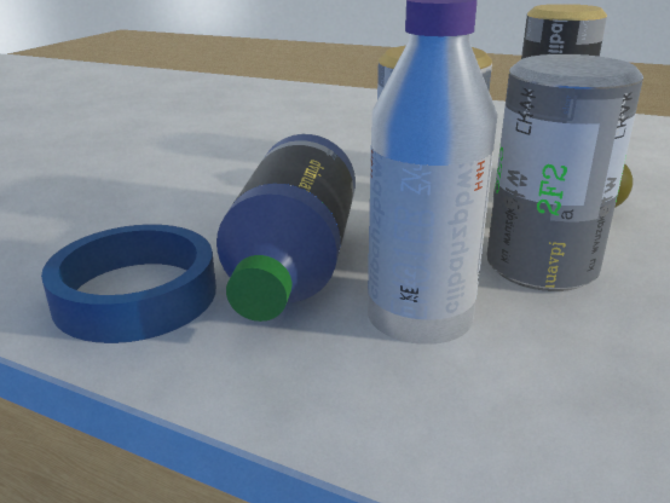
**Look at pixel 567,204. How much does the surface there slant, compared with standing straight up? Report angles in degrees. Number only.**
0

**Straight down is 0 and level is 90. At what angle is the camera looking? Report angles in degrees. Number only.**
62

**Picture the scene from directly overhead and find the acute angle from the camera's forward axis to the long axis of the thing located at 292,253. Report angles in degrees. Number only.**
7

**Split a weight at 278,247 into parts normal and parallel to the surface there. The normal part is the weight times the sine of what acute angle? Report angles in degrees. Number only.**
48

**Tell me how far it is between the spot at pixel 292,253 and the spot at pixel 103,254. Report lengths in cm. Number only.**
13.9

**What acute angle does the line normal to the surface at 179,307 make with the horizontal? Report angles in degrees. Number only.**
0

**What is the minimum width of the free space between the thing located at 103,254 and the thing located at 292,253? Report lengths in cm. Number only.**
0.6

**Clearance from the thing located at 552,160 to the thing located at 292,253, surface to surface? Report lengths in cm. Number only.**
8.6

